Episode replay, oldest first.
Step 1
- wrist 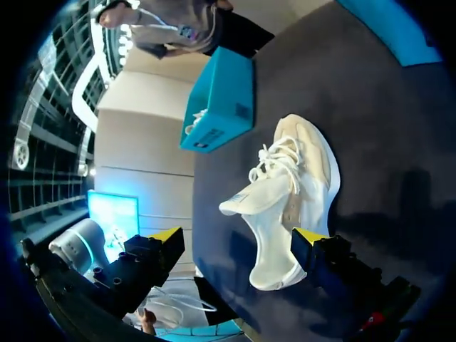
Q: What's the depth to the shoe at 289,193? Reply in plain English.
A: About 0.164 meters.
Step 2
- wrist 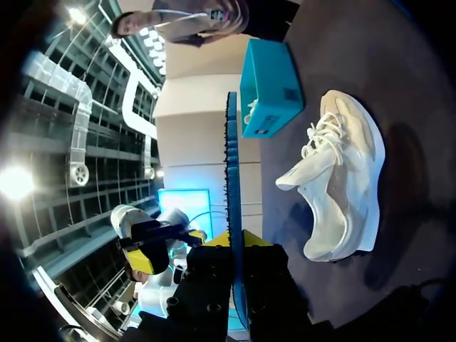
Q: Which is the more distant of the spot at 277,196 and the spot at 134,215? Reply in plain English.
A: Looks like the spot at 277,196.
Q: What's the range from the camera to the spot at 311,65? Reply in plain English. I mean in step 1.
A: Approximately 0.237 meters.
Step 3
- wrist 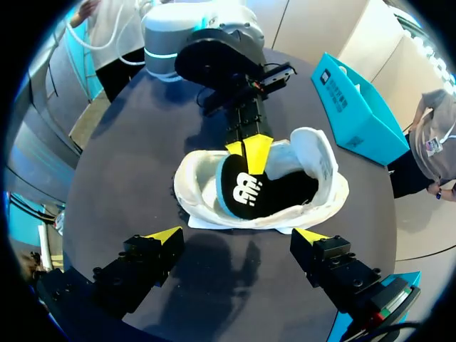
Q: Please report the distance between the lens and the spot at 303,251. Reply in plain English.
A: The camera is 0.080 meters from the spot at 303,251.
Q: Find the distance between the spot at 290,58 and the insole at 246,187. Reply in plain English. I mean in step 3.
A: 0.742 meters
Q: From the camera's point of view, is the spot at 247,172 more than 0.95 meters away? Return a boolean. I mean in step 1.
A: False
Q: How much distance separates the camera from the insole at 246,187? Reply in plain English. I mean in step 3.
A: The camera is 0.140 meters from the insole at 246,187.
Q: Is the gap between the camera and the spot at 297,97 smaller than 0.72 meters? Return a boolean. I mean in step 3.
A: True
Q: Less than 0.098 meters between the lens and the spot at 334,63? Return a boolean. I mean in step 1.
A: False
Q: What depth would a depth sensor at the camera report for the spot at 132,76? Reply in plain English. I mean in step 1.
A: The depth is 1.298 meters.
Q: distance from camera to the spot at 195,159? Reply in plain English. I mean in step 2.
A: Roughly 1.919 meters from the viewpoint.
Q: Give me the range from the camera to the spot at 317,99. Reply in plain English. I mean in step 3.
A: The depth is 0.405 meters.
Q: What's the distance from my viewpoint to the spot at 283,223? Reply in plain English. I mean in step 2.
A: About 0.587 meters.
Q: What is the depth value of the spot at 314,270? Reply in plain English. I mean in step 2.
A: Maybe 0.320 meters.
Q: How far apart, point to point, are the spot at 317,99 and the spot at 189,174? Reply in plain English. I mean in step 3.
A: roughly 0.486 meters
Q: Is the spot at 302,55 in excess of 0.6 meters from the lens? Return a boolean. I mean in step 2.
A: False
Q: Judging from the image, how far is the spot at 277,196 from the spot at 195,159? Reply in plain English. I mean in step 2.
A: Roughly 1.485 meters in a straight line.
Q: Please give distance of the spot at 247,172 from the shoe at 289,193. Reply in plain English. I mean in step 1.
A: Looks like 0.256 meters.
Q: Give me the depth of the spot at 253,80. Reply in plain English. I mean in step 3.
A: The spot at 253,80 sits about 0.141 meters away.
